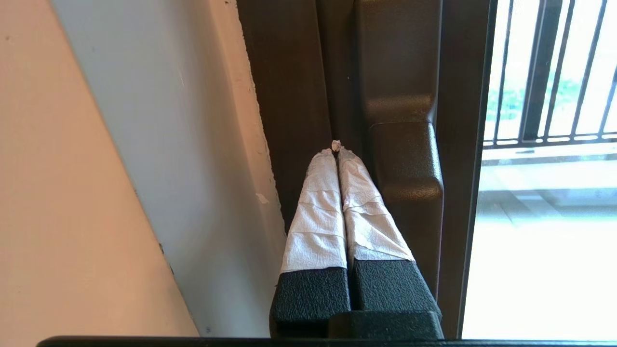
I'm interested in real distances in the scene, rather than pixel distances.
how far is it point (554, 311) to point (544, 319) -> 52 millimeters
Give me the range from the camera to point (549, 289). -> 1129 millimeters
How far is point (607, 313) from point (549, 289)? -> 155 millimeters
the depth at point (544, 319)? -> 1048 millimeters
Does point (607, 313) sit beyond the 2000 millimeters mark from the camera? Reply YES or NO. -> NO
